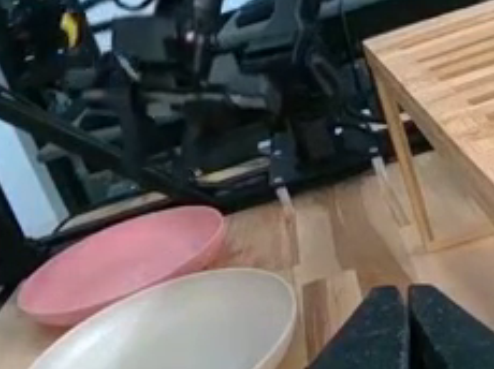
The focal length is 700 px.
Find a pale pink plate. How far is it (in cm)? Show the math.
Location: (162, 245)
Edge pixels: (19, 307), (222, 219)
Size in the image = √((222 - 19)² + (307 - 219)²) = 221 px
Real size ≈ 20.7 cm
Distance from the camera = focal length · real size / size in the image = 700 · 20.7 / 221 = 65.6 cm
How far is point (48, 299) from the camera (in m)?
0.68
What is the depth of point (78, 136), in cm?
74.7
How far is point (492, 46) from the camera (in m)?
0.37
